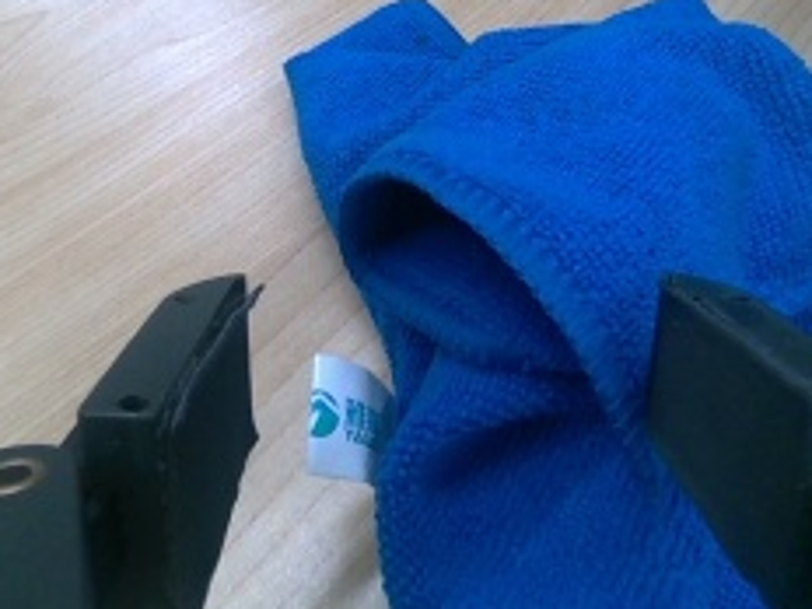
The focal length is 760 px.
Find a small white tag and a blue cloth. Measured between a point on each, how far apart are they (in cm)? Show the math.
Small white tag: pixel (351, 407), depth ≈ 13.1 cm
Blue cloth: pixel (547, 162), depth ≈ 12.3 cm
Gap across the image ≈ 5.2 cm
Depth gap = 13.1 − 12.3 = 0.8 cm
Straight-line distance = √(gap across the image² + depth gap²) = √(5.2² + 0.8²) = 5.3 cm
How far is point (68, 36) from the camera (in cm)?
25.5
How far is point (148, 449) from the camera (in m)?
0.069
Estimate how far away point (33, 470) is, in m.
0.067
